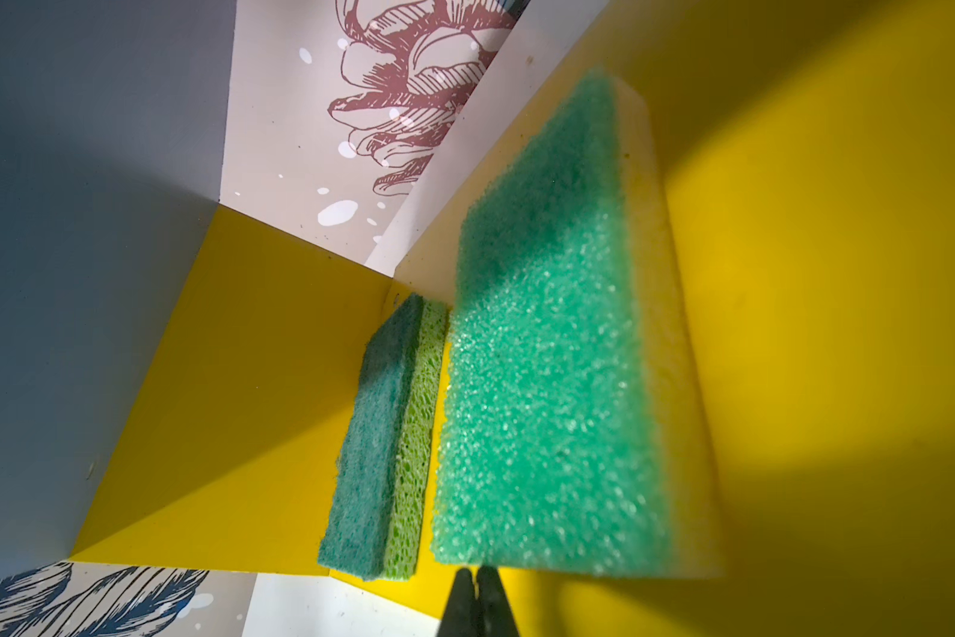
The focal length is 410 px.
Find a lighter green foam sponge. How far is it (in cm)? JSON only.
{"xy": [576, 474], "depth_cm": 7.6}
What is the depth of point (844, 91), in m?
0.072
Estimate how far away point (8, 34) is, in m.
0.072
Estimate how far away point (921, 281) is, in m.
0.057
